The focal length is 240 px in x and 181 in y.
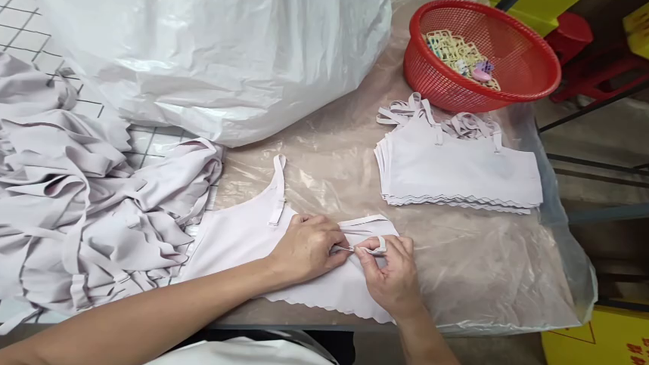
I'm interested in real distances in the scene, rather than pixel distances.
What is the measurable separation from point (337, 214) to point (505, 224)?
329mm

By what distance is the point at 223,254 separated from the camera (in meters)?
0.287

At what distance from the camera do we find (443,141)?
0.438 metres

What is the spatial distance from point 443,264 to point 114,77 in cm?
52.7

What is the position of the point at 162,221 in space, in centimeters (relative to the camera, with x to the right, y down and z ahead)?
(-19.2, 6.2, 27.1)

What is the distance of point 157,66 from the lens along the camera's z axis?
23.7 cm

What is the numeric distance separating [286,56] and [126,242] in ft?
1.022

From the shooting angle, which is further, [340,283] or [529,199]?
[529,199]

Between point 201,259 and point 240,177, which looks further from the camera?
point 240,177

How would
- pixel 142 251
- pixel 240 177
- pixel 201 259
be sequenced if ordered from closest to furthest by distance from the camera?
pixel 142 251 < pixel 201 259 < pixel 240 177

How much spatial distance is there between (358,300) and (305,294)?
7.4cm

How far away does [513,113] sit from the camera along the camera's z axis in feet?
1.912

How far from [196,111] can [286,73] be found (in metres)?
0.118

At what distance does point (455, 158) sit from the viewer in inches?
16.99

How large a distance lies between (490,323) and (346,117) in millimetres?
489

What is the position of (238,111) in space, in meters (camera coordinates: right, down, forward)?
(-0.103, -0.109, 0.294)

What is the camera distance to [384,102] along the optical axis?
511 millimetres

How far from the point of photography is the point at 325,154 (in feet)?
1.329

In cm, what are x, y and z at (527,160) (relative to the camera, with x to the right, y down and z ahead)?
(37.6, -5.1, 47.6)

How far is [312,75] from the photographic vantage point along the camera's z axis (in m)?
0.307

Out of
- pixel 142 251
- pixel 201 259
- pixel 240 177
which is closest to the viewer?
pixel 142 251

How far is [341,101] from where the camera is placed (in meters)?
0.436

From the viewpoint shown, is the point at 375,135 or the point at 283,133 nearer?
the point at 283,133
